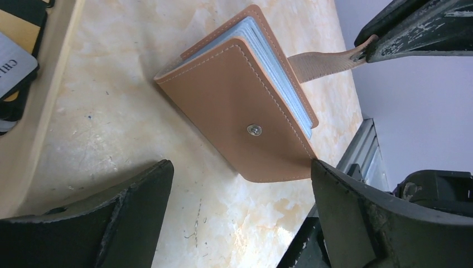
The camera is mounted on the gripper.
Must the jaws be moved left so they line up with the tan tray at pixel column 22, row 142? yes
